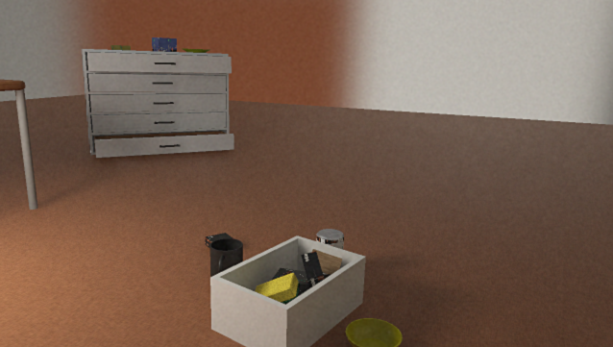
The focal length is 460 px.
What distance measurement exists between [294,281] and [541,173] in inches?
78.90

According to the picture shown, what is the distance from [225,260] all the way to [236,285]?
0.856ft

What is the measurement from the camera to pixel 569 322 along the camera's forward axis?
41.19 inches

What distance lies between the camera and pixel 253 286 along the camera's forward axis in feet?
3.43

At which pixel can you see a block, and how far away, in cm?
[329, 262], 106.2 cm

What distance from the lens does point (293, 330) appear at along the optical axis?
86.2 cm

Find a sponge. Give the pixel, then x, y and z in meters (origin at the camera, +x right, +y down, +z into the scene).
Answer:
(281, 288), at (-0.054, 0.242, 0.959)

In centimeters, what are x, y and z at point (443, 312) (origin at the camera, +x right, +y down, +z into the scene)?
(31.8, 32.5, 106.7)

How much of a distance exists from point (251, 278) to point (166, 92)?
1930 millimetres

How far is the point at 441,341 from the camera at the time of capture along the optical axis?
3.138 feet

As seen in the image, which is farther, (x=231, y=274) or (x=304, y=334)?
(x=231, y=274)

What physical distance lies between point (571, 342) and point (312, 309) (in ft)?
1.82

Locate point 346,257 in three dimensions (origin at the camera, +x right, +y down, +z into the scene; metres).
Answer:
(0.094, 0.199, 1.087)

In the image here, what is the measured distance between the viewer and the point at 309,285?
0.98m

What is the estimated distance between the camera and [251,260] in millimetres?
1031

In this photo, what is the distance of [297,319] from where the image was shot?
0.87 m

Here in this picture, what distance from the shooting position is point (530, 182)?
230.0cm

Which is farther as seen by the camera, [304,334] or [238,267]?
[238,267]

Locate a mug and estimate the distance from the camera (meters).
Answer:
(225,258), 1.162 meters
